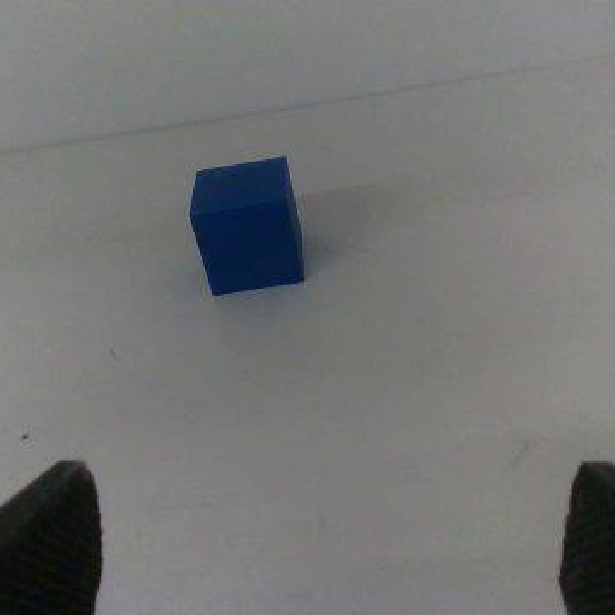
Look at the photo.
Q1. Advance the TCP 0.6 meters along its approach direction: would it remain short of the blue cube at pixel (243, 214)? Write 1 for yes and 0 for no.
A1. 0

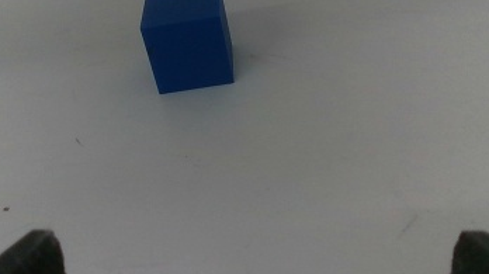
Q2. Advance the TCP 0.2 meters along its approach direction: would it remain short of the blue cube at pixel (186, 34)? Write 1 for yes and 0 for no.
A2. 1

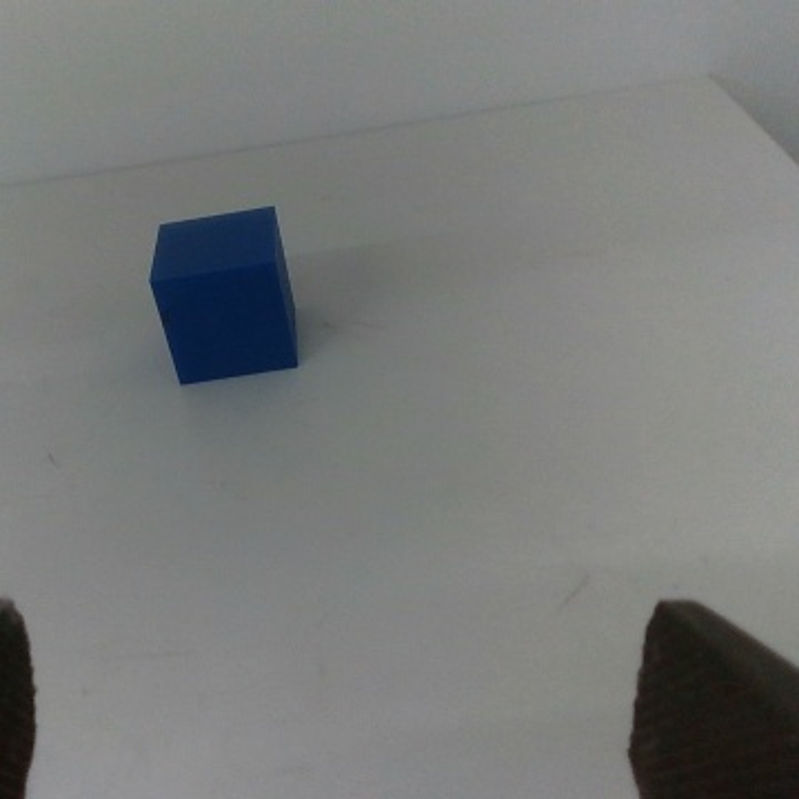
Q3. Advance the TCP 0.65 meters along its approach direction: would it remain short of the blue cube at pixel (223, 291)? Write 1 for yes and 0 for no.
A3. 0

